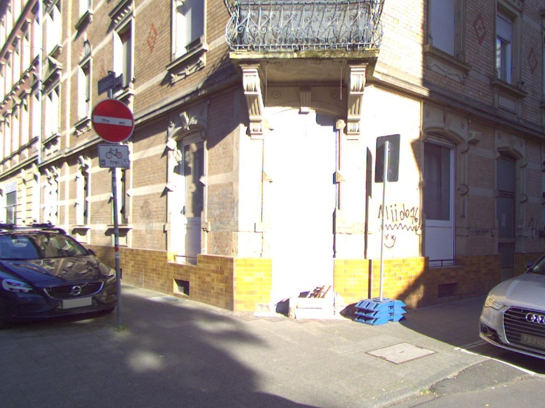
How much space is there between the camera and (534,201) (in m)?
11.9

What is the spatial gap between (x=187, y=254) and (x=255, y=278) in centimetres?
236

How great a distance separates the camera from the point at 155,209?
36.0 ft

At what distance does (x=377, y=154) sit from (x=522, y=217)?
244 inches

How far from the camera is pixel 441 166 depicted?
10.2 m

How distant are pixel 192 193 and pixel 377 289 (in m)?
4.93

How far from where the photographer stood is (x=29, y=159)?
2191 cm

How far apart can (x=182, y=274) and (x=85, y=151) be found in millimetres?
7873

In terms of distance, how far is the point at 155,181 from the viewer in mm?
11007

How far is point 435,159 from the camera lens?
1014 centimetres

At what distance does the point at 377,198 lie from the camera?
797 centimetres

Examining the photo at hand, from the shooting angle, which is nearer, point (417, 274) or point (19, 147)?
point (417, 274)

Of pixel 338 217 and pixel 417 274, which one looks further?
pixel 417 274

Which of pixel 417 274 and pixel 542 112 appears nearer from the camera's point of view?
pixel 417 274

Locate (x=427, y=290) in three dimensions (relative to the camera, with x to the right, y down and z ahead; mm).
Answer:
(2981, 1597, 8601)

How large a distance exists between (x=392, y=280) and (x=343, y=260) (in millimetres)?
990

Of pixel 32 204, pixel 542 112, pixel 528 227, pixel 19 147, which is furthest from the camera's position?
pixel 19 147

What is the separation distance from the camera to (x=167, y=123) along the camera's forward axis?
10557 mm

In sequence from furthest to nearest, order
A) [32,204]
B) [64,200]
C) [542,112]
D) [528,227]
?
[32,204]
[64,200]
[542,112]
[528,227]

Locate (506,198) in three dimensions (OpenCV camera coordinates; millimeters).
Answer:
(6032, -147, 11600)

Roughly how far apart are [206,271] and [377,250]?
10.7 feet

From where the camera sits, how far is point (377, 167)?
300 inches

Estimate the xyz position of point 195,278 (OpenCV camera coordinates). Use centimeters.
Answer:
(-154, 143, 915)
